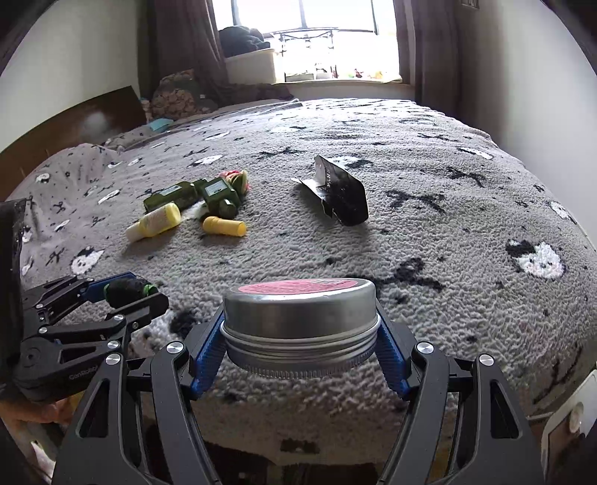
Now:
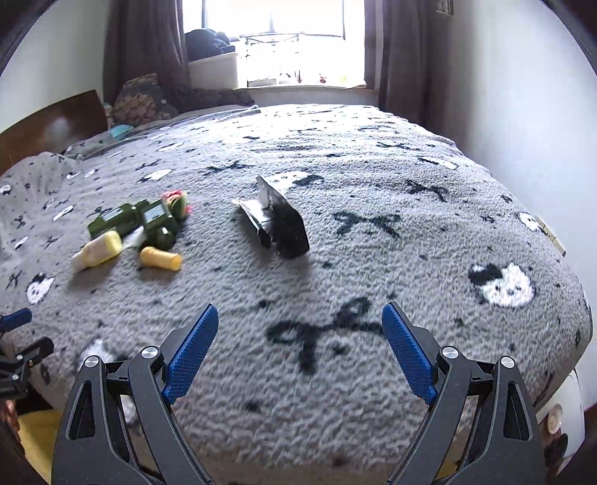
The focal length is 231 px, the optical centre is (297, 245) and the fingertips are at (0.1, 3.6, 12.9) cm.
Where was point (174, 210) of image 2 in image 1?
[235, 185]
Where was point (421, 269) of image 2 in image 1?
[465, 239]
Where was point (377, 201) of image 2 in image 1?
[423, 183]
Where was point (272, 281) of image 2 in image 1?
[336, 242]
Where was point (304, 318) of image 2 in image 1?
[368, 272]
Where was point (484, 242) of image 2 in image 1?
[519, 222]
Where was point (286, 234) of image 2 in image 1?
[344, 207]
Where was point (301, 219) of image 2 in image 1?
[362, 187]
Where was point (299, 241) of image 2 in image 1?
[358, 212]
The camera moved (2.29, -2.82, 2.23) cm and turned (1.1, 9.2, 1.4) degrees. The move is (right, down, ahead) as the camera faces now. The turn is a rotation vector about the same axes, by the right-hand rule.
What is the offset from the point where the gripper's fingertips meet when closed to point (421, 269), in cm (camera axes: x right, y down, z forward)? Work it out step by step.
In image 1: (465, 239)
Lens distortion: too large to triangulate
Estimated depth ≈ 19.2 cm
Right of the camera ≈ 11.5 cm
Down from the camera ≈ 2.3 cm
Offset = (right, down, depth) - fingertips = (11.5, 2.3, 19.2) - (0.1, 3.6, 12.9) = (11.4, -1.3, 6.3) cm
Would the fingertips close on that exact spot? no
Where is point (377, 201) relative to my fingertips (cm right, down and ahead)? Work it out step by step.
In image 1: (423, 183)
Lens distortion: too large to triangulate
Estimated depth ≈ 28.5 cm
Right of the camera ≈ 10.5 cm
Down from the camera ≈ -5.8 cm
Offset = (right, down, depth) - fingertips = (10.5, -5.8, 28.5) - (0.1, 3.6, 12.9) = (10.4, -9.4, 15.6) cm
Would the fingertips close on that exact spot? no
